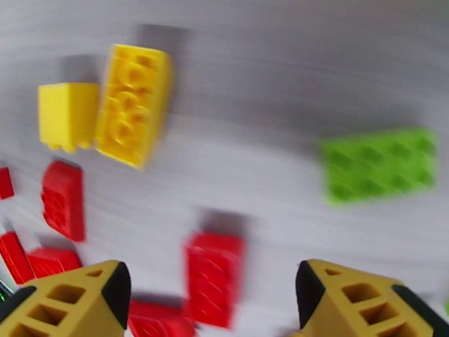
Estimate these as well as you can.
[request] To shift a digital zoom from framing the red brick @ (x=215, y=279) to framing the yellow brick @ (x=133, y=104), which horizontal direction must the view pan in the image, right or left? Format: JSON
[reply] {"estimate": "left"}
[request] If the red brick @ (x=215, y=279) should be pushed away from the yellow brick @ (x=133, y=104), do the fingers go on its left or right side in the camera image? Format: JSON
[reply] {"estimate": "left"}
